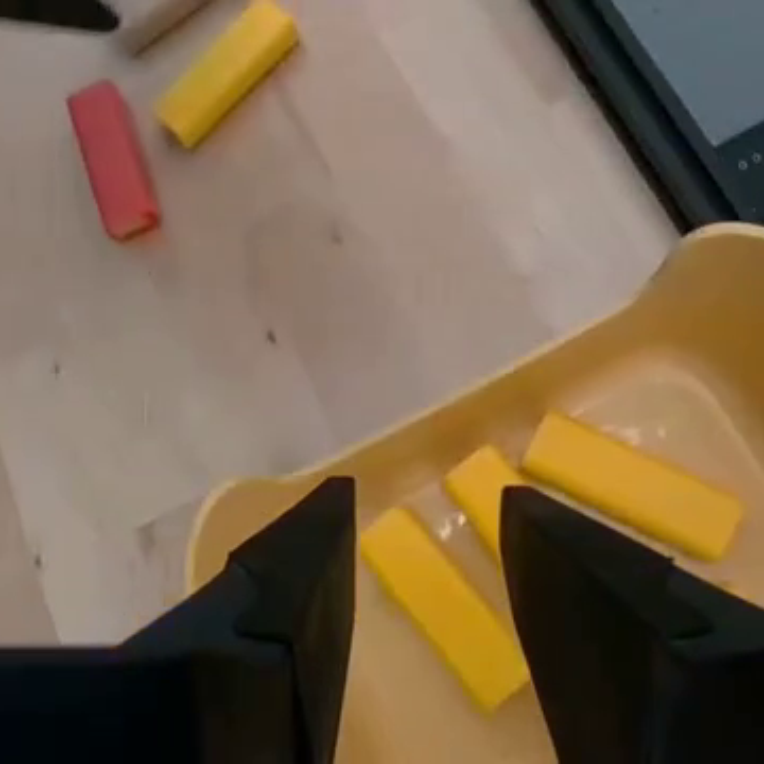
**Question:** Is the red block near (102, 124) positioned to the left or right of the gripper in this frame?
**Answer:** left

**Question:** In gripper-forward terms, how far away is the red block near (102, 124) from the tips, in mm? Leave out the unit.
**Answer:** 242

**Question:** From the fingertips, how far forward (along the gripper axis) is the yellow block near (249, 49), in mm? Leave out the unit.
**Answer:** 251

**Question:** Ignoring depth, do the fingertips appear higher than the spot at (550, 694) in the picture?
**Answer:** yes

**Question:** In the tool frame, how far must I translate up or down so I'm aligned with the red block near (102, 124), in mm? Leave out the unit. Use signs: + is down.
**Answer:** -58

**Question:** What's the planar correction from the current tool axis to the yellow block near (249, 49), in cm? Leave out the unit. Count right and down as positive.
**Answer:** [-6.3, -9.0]

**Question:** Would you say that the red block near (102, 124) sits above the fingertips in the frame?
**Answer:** yes

